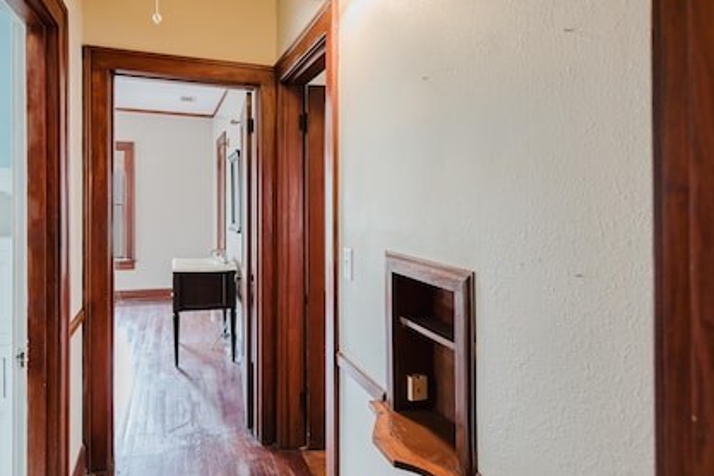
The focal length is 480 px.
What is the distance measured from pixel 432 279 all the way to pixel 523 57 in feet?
1.68

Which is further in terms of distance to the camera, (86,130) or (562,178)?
(86,130)

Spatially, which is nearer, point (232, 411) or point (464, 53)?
point (464, 53)

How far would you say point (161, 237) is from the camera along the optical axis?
280 inches

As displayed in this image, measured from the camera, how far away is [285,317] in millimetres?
2692

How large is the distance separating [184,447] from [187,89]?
424cm

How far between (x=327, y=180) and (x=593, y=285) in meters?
1.25

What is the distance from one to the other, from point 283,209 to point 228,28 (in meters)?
1.07

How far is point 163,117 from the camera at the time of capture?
701cm

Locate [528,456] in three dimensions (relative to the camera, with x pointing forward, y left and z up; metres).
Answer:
(0.88, -0.30, -0.39)

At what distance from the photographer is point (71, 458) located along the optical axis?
2.03m

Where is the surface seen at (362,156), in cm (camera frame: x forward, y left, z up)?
(160, -1, 27)

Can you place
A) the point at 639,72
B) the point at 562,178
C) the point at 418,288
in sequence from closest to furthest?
the point at 639,72
the point at 562,178
the point at 418,288

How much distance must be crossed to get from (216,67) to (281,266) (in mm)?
1163

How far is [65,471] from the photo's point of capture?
6.21 feet

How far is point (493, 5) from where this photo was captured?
3.11 ft

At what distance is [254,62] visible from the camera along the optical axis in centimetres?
269

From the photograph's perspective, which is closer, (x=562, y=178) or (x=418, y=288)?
(x=562, y=178)

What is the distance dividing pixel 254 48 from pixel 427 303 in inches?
78.5

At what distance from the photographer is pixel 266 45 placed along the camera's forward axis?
2714mm

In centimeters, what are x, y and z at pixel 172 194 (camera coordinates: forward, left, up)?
(716, 288, 68)

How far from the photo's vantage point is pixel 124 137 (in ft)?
22.4

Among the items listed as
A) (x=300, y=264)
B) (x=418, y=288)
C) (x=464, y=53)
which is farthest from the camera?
(x=300, y=264)
